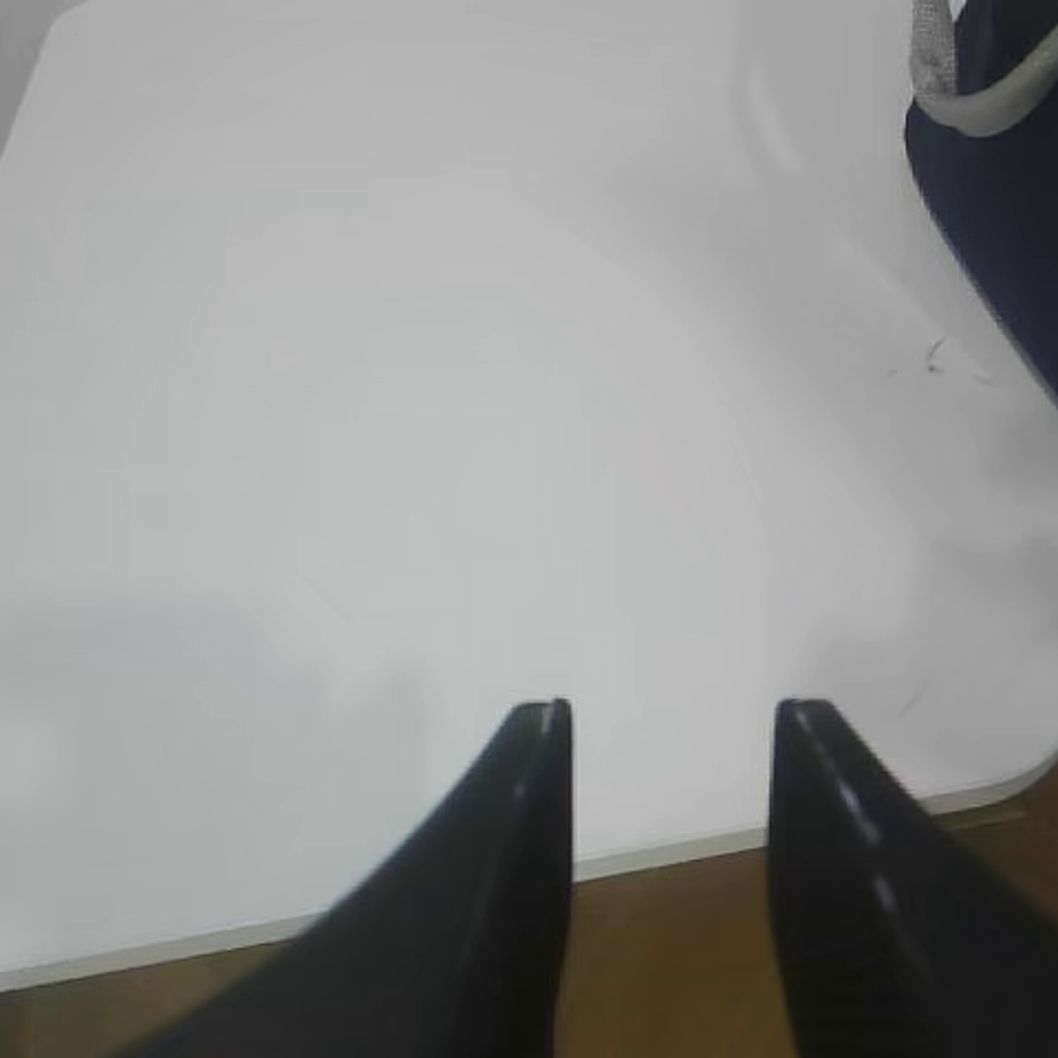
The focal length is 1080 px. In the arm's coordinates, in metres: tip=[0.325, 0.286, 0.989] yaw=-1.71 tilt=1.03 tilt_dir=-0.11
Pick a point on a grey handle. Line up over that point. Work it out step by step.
Grey handle: at (995, 109)
Spot straight below the gripper: below the image
Gap right in the image ≈ 0.102 m
Gap up in the image ≈ 0.269 m
Image right, in the arm's axes = (cos(yaw), sin(yaw)) = (cos(-1.71), sin(-1.71)) = (-0.139, -0.990)
Image up, in the arm's axes = (-sin(yaw), cos(yaw)) = (0.990, -0.139)
Move = gap right × image right + gap up × image up = 0.102 × (-0.139, -0.990) + 0.269 × (0.990, -0.139) = (0.252, -0.138) m
Goal = tip + move = (0.325, 0.286) + (0.252, -0.138) = (0.577, 0.148) m
Distance to move = √(0.252² + (-0.138)²) = 0.287 m
Lined up before the move (within 0.02 m)? 0.287 ≥ 0.02, so no
